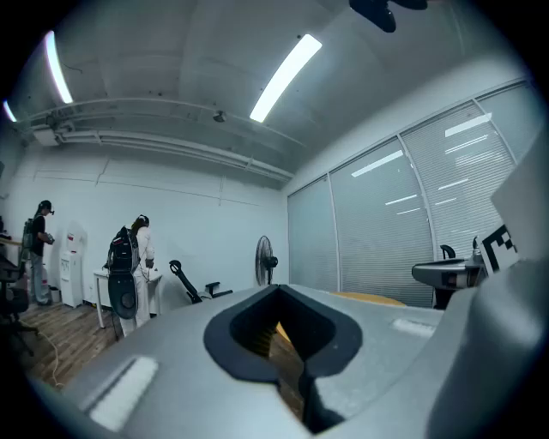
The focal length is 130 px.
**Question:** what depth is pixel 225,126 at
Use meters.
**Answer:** 1.84 m

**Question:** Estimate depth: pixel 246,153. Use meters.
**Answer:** 2.36 m

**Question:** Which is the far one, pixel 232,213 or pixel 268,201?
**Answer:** pixel 268,201

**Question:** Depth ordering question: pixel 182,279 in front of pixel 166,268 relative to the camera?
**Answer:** yes

